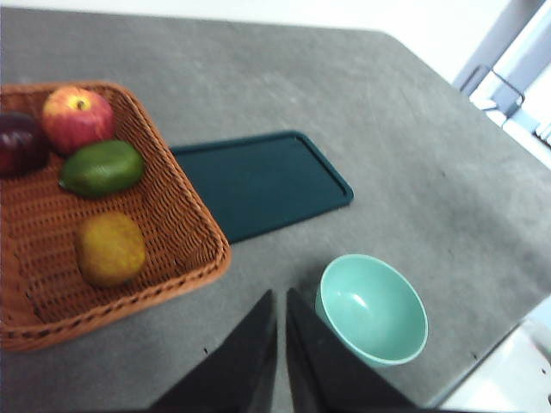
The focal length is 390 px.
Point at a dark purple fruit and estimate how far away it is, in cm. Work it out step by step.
Location: (19, 144)
Edges: (25, 114), (25, 173)
Span in the image = 173 - 114 = 59 px
True span ~ 5.8 cm
Distance = focal length * true span / span in the image = 390 * 5.8 / 59 = 38.3 cm
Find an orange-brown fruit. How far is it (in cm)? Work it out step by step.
Location: (111, 249)
Edges: (103, 212), (118, 286)
Span in the image = sqrt((118 - 103)**2 + (286 - 212)**2) = 76 px
True span ~ 6.9 cm
Distance = focal length * true span / span in the image = 390 * 6.9 / 76 = 35.4 cm
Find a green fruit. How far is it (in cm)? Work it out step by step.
Location: (103, 168)
Edges: (92, 145), (109, 194)
Span in the image = sqrt((109 - 92)**2 + (194 - 145)**2) = 52 px
True span ~ 5.2 cm
Distance = focal length * true span / span in the image = 390 * 5.2 / 52 = 39.0 cm
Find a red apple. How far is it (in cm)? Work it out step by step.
Location: (77, 118)
Edges: (65, 86), (87, 145)
Span in the image = sqrt((87 - 65)**2 + (145 - 86)**2) = 63 px
True span ~ 6.8 cm
Distance = focal length * true span / span in the image = 390 * 6.8 / 63 = 42.1 cm
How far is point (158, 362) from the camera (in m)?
0.344
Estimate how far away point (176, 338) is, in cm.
36.3
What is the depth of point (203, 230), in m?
0.381
